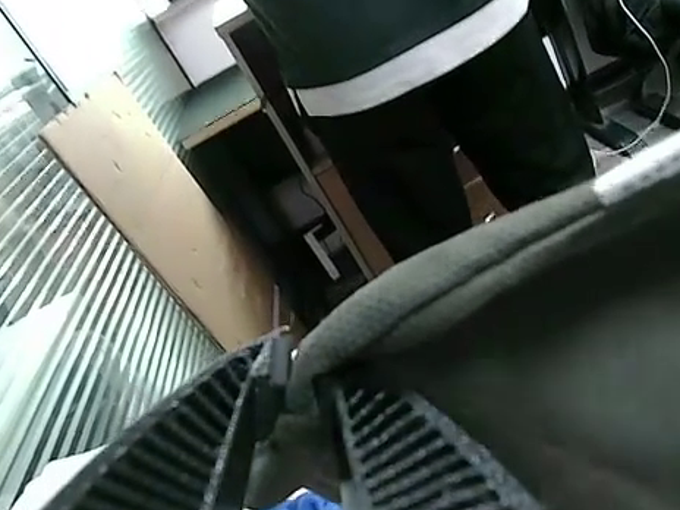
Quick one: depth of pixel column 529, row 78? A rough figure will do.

Around 1.08 metres.

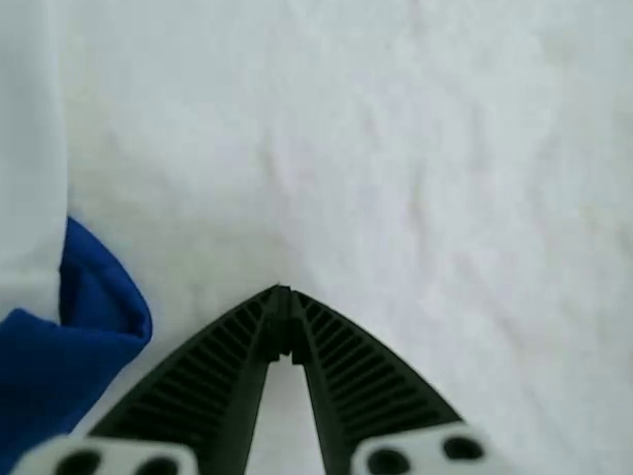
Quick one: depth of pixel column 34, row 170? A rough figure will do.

Around 0.11 metres.

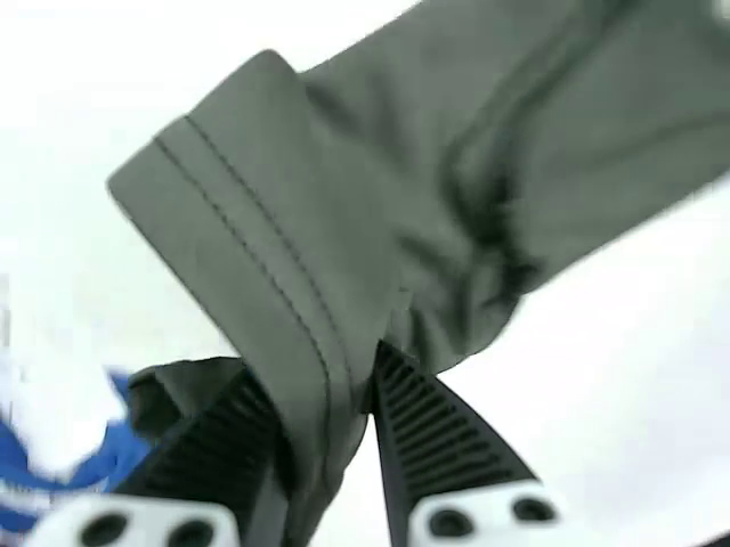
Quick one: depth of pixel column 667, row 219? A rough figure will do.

Around 0.23 metres.

